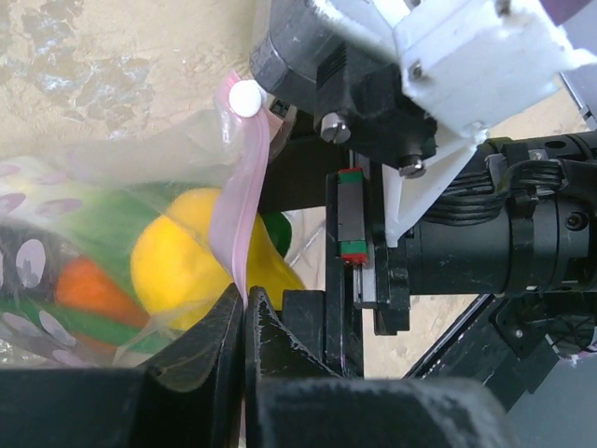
Input: If I'm looking through this camera, how far away is the point at x=214, y=310? Round it.
Output: 11 cm.
Input: Quick one: depth of the point at x=400, y=349? Round it.
Output: 47 cm.
Input: The point at x=564, y=119 vs the point at x=341, y=163: is the first one nearer the camera? Answer yes or no.
Output: No.
Input: Tell me the distance between the point at x=400, y=349 and the point at x=535, y=163. Round it.
Output: 37 cm.
Input: Range to the point at x=535, y=163? Round it.
Output: 14 cm.
